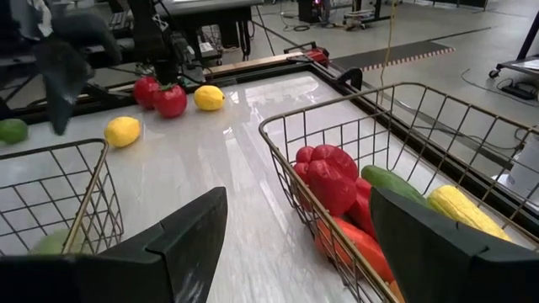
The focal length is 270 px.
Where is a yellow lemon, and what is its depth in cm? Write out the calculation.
Pixel: (122, 130)
Opposite edges: (122, 117), (122, 146)
Size in pixels = 146 − 117 = 29 px
Real size ≈ 5.3 cm
Depth = focal length × real size ÷ size in pixels = 270 × 5.3 ÷ 29 = 49.3 cm
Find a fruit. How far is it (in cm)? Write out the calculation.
Pixel: (13, 127)
Opposite edges: (14, 119), (14, 143)
Size in pixels = 143 − 119 = 24 px
Real size ≈ 4.9 cm
Depth = focal length × real size ÷ size in pixels = 270 × 4.9 ÷ 24 = 55.1 cm
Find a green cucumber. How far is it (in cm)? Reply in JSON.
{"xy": [382, 179], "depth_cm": 32.9}
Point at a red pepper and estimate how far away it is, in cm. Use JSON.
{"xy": [358, 213], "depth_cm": 29.5}
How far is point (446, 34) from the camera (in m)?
3.668
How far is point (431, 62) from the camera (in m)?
2.939
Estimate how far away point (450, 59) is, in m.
2.984
